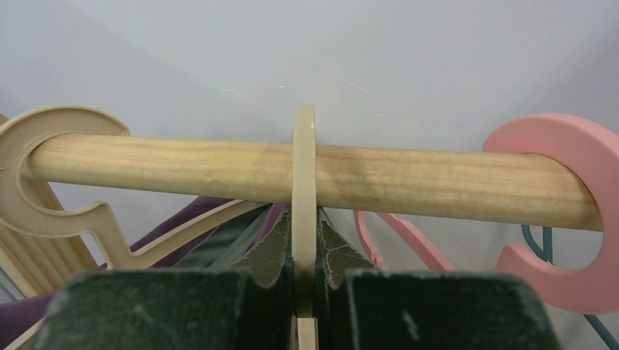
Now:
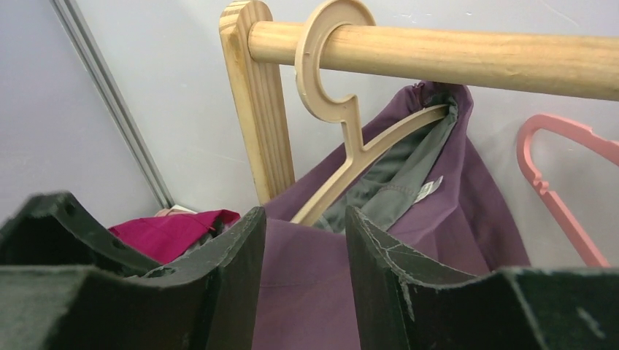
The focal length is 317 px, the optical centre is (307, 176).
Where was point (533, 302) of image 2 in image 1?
on the gripper
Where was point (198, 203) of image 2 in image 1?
hidden
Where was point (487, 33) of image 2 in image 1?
[189, 136]
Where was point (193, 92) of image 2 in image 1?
hidden
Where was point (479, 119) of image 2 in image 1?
hidden
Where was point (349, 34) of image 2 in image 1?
[61, 142]
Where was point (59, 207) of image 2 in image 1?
moved
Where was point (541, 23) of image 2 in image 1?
[346, 90]
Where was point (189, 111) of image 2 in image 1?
hidden
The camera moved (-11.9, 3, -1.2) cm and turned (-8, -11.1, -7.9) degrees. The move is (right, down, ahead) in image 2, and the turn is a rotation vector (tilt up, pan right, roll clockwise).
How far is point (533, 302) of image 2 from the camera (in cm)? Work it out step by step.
Match in image 1: it moves with the camera, so can't triangulate
Depth by eye ≈ 3.2 cm
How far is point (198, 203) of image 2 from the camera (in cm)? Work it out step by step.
Match in image 1: hidden, so can't triangulate
Depth by eye ≈ 87.8 cm
